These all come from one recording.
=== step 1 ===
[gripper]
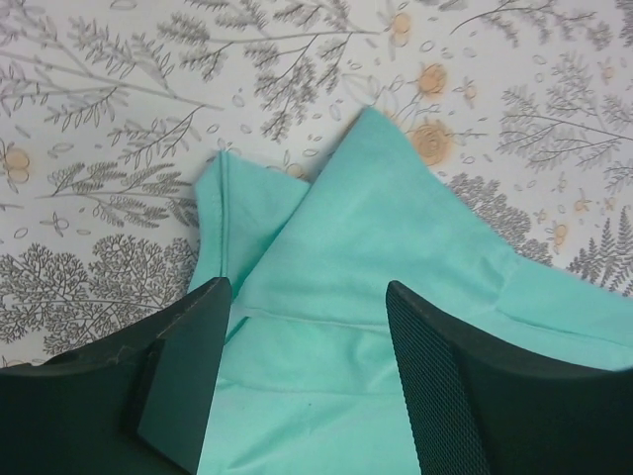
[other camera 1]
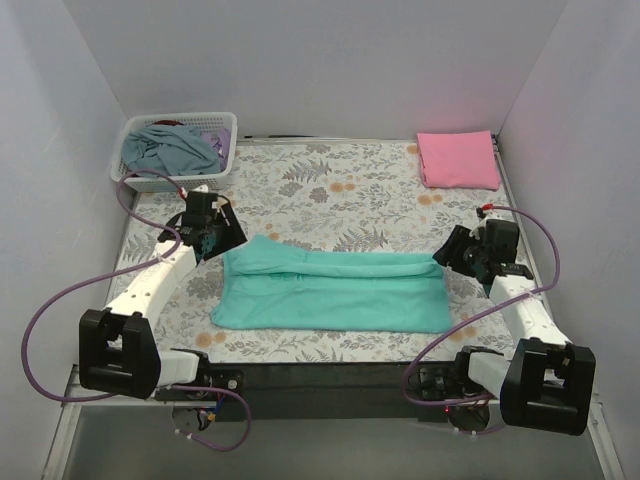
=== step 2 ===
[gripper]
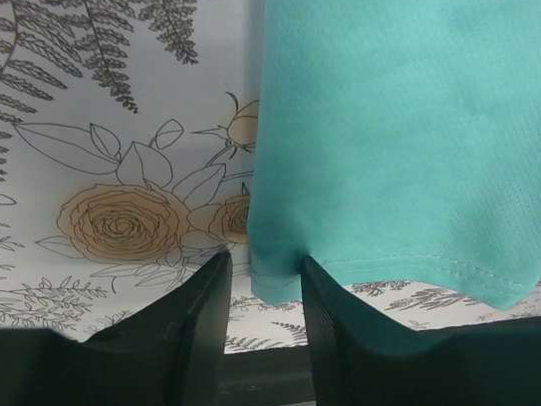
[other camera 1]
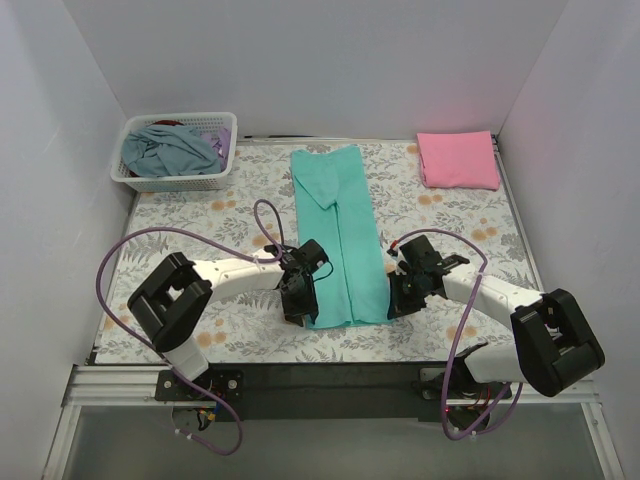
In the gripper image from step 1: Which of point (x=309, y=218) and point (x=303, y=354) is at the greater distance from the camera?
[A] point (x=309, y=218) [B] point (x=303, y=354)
[B] point (x=303, y=354)
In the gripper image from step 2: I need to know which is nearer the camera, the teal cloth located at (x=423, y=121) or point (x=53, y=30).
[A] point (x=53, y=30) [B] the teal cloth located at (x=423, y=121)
[A] point (x=53, y=30)
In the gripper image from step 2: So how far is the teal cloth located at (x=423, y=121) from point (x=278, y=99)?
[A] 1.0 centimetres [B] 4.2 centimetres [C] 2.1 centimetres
[B] 4.2 centimetres
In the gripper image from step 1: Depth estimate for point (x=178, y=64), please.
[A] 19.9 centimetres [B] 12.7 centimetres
[A] 19.9 centimetres
